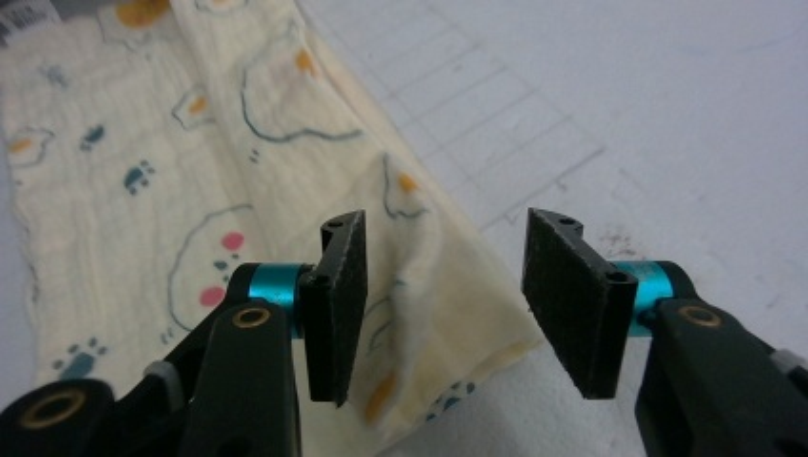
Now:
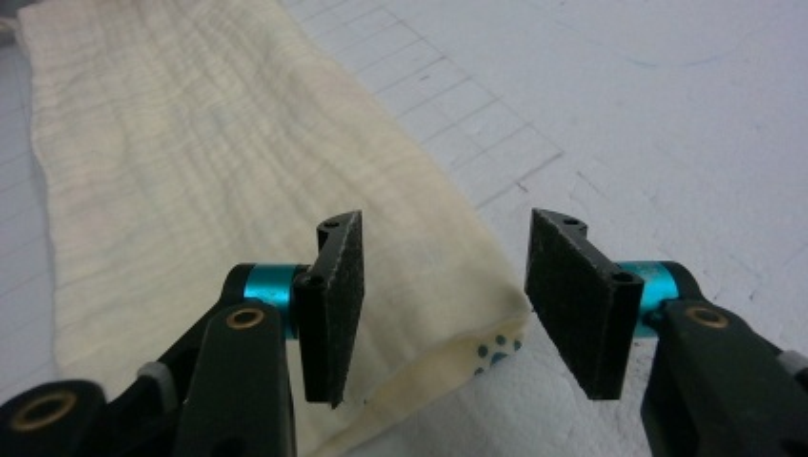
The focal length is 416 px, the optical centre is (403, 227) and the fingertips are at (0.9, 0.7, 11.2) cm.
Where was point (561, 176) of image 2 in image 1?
[602, 173]
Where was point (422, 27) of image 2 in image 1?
[453, 13]
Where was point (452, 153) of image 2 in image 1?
[488, 149]
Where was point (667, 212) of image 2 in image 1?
[718, 212]
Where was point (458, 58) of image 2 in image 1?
[492, 46]
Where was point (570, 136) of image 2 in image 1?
[612, 130]
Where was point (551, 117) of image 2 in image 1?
[592, 109]
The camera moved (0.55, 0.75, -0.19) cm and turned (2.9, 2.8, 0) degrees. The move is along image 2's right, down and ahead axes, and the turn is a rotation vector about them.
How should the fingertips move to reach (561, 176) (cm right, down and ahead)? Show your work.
Same point in image 1: (602, 173)
Lens distortion: small
Without the rotation = (602, 173) rotated by (-2.9, -2.8, 0) degrees = (577, 195)
Disparity in y = 195 - 176 = 19 px
Pixels from centre = 195 - 227 = -32 px
Depth = (focal length × move down - pixels from centre × move ahead) / disparity = (416 × 0.75 - (-32) × (-0.19)) / 19 = (312 - 6.08) / 19 = 305.92 / 19 = 16.1 cm
Right of the camera = (x - centre x) × depth / focal length = (561 - 403) × 16.1 / 416 = 6.1 cm
Down from the camera = (y - centre y) × depth / focal length = (176 - 227) × 16.1 / 416 = -2.0 cm
From the fingertips = (right, down, depth) - fingertips = (6.1, -2.0, 16.1) - (0.9, 0.7, 11.2) = (5.2, -2.7, 4.9) cm
Between the fingers? no
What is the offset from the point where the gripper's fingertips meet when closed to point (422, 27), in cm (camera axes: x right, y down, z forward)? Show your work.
Same point in image 1: (453, 13)
Lens distortion: small
Without the rotation = (453, 13) rotated by (-2.9, -2.8, 0) degrees = (432, 40)
Disparity in y = 40 - 27 = 13 px
Pixels from centre = 40 - 227 = -187 px
Depth = (focal length × move down - pixels from centre × move ahead) / disparity = (416 × 0.75 - (-187) × (-0.19)) / 13 = (312 - 35.53) / 13 = 276.47 / 13 = 21.3 cm
Right of the camera = (x - centre x) × depth / focal length = (422 - 403) × 21.3 / 416 = 1.0 cm
Down from the camera = (y - centre y) × depth / focal length = (27 - 227) × 21.3 / 416 = -10.2 cm
From the fingertips = (right, down, depth) - fingertips = (1.0, -10.2, 21.3) - (0.9, 0.7, 11.2) = (0.1, -10.9, 10.1) cm
Between the fingers? no
